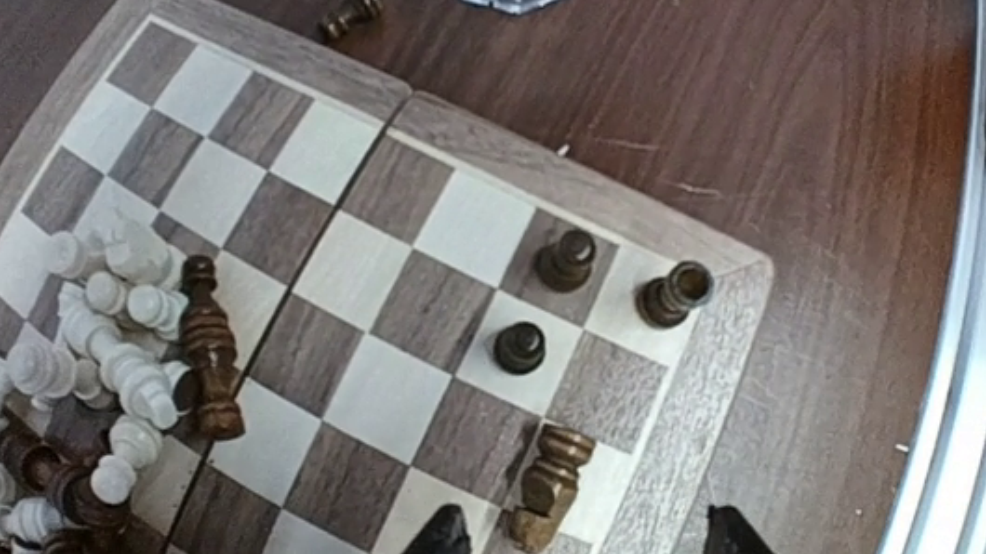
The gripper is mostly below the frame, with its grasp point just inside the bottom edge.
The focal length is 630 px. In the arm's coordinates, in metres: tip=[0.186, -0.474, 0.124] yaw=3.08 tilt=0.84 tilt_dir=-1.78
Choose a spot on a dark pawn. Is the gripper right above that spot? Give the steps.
Dark pawn: pixel (518, 342)
Where the gripper would land: (545, 505)
Error right in the image ≈ -0.009 m
Error up in the image ≈ 0.046 m
Image right, in the arm's axes = (cos(yaw), sin(yaw)) = (cos(3.08), sin(3.08)) = (-0.998, 0.062)
Image up, in the arm's axes = (-sin(yaw), cos(yaw)) = (-0.062, -0.998)
Move = error right × image right + error up × image up = -0.009 × (-0.998, 0.062) + 0.046 × (-0.062, -0.998) = (0.006, -0.046) m
Goal = tip + move = (0.186, -0.474) + (0.006, -0.046) = (0.192, -0.520) m
Distance to move = √(0.006² + (-0.046)²) = 0.046 m
Lined up (within 0.02 m)? 0.046 ≥ 0.02, so no
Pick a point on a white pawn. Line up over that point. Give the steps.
White pawn: pixel (138, 443)
Where the gripper would land: (545, 505)
Error right in the image ≈ -0.116 m
Error up in the image ≈ 0.005 m
Image right, in the arm's axes = (cos(yaw), sin(yaw)) = (cos(3.08), sin(3.08)) = (-0.998, 0.062)
Image up, in the arm's axes = (-sin(yaw), cos(yaw)) = (-0.062, -0.998)
Move = error right × image right + error up × image up = -0.116 × (-0.998, 0.062) + 0.005 × (-0.062, -0.998) = (0.115, -0.012) m
Goal = tip + move = (0.186, -0.474) + (0.115, -0.012) = (0.301, -0.486) m
Distance to move = √(0.115² + (-0.012)²) = 0.116 m
Lined up before the move (within 0.02 m)? 0.116 ≥ 0.02, so no
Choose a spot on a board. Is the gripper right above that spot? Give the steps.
Board: pixel (373, 222)
Where the gripper would land: (545, 505)
Error right in the image ≈ -0.056 m
Error up in the image ≈ 0.085 m
Image right, in the arm's axes = (cos(yaw), sin(yaw)) = (cos(3.08), sin(3.08)) = (-0.998, 0.062)
Image up, in the arm's axes = (-sin(yaw), cos(yaw)) = (-0.062, -0.998)
Move = error right × image right + error up × image up = -0.056 × (-0.998, 0.062) + 0.085 × (-0.062, -0.998) = (0.051, -0.088) m
Goal = tip + move = (0.186, -0.474) + (0.051, -0.088) = (0.237, -0.562) m
Distance to move = √(0.051² + (-0.088)²) = 0.102 m
Lined up (within 0.02 m)? 0.102 ≥ 0.02, so no
